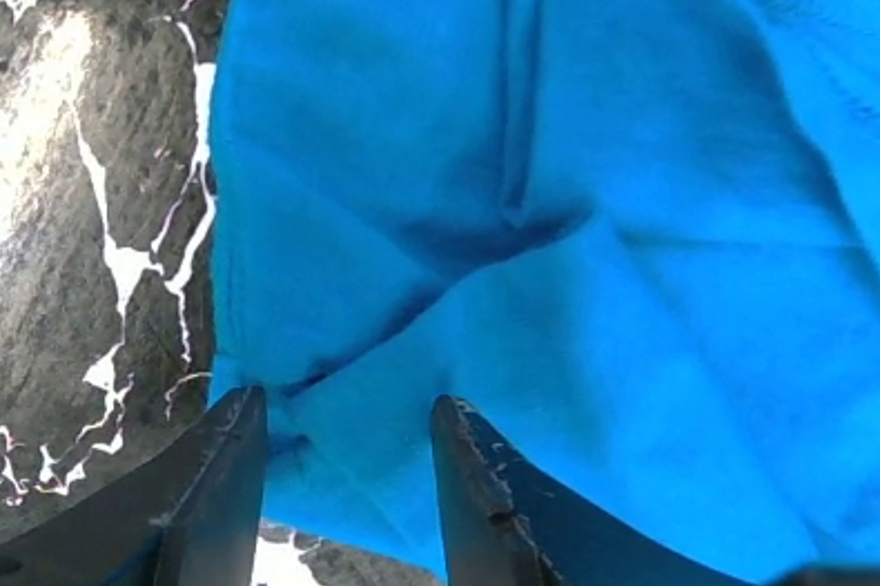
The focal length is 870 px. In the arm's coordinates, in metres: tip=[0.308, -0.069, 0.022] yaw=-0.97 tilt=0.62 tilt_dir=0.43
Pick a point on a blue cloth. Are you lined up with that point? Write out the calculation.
Blue cloth: pixel (640, 103)
Where the gripper would land if lowered straight down: (344, 409)
Offset right in the image ≈ 0.048 m
Offset up in the image ≈ 0.054 m
Image right, in the arm's axes = (cos(yaw), sin(yaw)) = (cos(-0.97), sin(-0.97)) = (0.565, -0.825)
Image up, in the arm's axes = (-sin(yaw), cos(yaw)) = (0.825, 0.565)
Move = offset right × image right + offset up × image up = 0.048 × (0.565, -0.825) + 0.054 × (0.825, 0.565) = (0.072, -0.009) m
New position = tip + move = (0.308, -0.069) + (0.072, -0.009) = (0.380, -0.078) m
Distance to move = √(0.072² + (-0.009)²) = 0.073 m
Lined up (within 0.02 m)? 0.073 ≥ 0.02, so no
